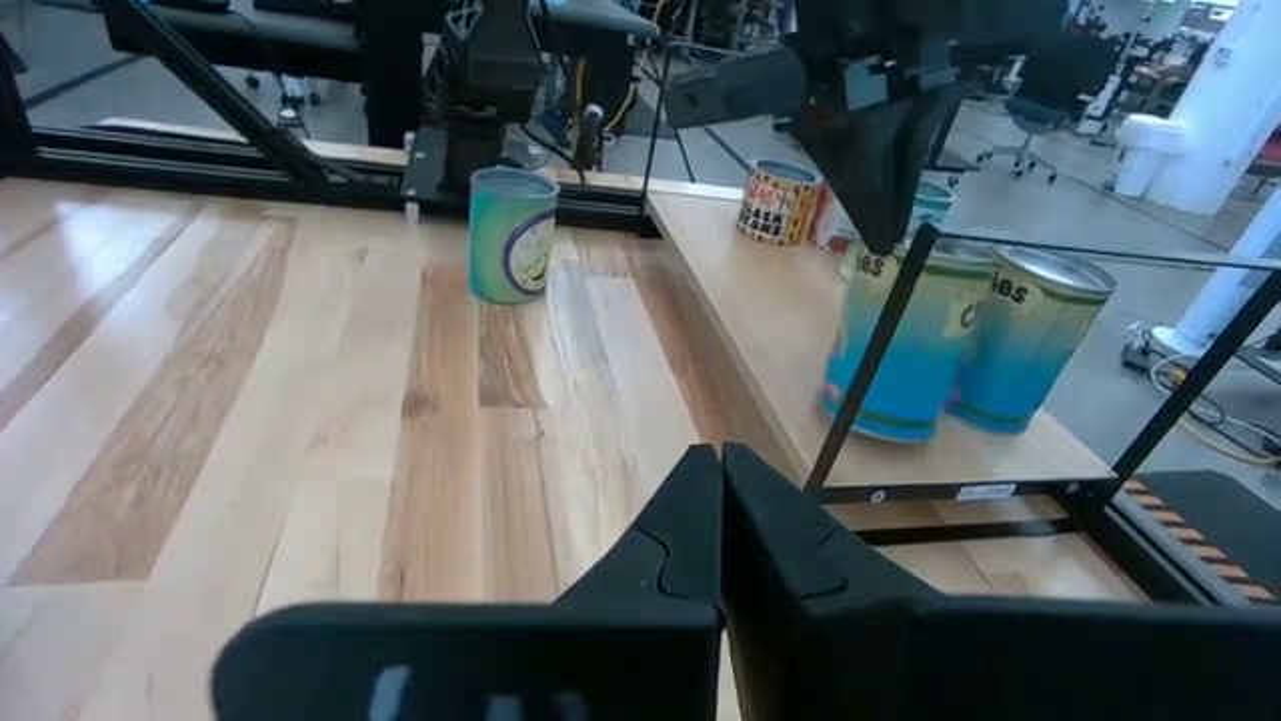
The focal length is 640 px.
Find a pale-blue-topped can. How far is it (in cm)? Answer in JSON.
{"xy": [513, 193], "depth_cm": 48.7}
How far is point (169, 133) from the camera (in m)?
0.626
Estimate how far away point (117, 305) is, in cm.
40.8
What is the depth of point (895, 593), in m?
0.058
